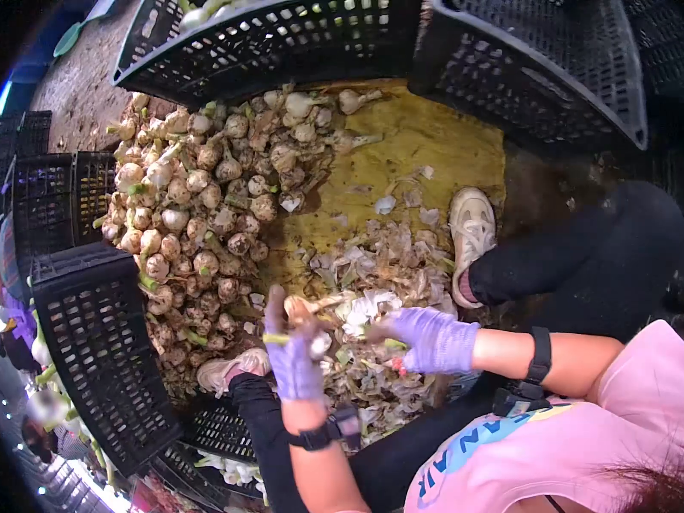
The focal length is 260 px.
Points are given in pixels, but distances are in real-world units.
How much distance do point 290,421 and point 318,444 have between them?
48mm

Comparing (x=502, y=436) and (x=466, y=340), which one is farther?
(x=466, y=340)

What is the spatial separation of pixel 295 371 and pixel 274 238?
0.351 metres

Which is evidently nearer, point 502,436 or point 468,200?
point 502,436

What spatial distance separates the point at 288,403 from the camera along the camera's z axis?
0.293 meters

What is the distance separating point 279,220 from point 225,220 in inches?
4.81

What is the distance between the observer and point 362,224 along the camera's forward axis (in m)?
0.530

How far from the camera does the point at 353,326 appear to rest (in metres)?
0.487

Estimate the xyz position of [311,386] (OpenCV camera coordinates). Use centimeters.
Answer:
(-4.2, 16.4, 30.5)

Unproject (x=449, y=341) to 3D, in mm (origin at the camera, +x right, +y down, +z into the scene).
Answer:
(111, 89, 246)

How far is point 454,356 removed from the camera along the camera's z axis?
0.238 metres

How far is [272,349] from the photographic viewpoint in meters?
0.318

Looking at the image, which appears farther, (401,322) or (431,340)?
(401,322)

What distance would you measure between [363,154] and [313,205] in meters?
0.149

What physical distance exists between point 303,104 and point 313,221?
241 millimetres

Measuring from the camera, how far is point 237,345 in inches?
26.28

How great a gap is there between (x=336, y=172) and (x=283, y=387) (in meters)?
0.409

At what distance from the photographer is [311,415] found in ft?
0.943

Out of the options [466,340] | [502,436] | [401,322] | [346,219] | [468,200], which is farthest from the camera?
[346,219]

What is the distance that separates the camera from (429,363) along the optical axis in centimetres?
25.3

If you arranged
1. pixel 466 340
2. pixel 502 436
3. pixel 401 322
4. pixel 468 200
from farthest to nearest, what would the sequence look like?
pixel 468 200
pixel 401 322
pixel 466 340
pixel 502 436

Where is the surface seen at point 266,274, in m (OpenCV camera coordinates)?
(-0.182, 0.042, 0.609)

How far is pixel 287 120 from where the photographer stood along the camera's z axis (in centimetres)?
44.3
